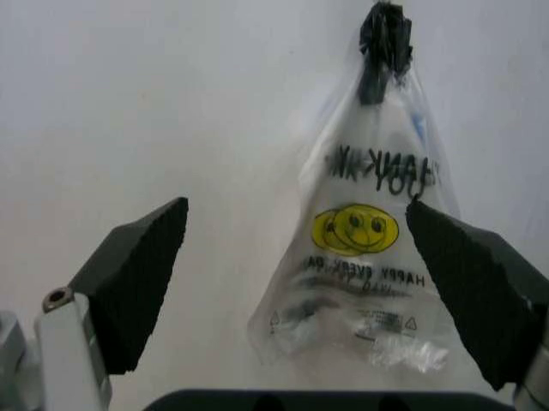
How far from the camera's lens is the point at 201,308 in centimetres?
46.5

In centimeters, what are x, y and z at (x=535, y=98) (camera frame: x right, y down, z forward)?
(46.2, -14.4, 49.3)

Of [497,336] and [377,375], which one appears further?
[377,375]

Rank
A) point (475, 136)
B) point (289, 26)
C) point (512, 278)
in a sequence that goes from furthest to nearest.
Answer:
1. point (475, 136)
2. point (289, 26)
3. point (512, 278)

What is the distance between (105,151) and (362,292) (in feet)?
1.421

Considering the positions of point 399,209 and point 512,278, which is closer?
point 512,278

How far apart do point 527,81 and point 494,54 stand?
3.24 inches

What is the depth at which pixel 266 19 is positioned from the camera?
15.32 inches

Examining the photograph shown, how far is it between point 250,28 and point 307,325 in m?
0.370

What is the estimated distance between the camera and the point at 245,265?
46.3 centimetres

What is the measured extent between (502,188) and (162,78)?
609 millimetres

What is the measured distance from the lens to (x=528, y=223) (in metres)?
0.550

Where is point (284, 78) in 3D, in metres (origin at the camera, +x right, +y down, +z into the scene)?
(0.014, -0.142, 0.411)

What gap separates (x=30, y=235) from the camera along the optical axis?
39.3cm

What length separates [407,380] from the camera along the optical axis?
55.5 centimetres

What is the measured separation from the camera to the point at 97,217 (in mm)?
405

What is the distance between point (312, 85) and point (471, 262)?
37.0 centimetres

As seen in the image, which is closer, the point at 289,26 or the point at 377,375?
the point at 289,26

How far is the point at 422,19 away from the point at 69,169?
0.547 m

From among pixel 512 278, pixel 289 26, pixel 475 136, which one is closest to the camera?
pixel 512 278

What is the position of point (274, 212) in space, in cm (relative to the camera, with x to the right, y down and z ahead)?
(-0.1, 0.7, 45.2)

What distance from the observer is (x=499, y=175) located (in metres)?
0.514

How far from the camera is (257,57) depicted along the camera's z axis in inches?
15.68
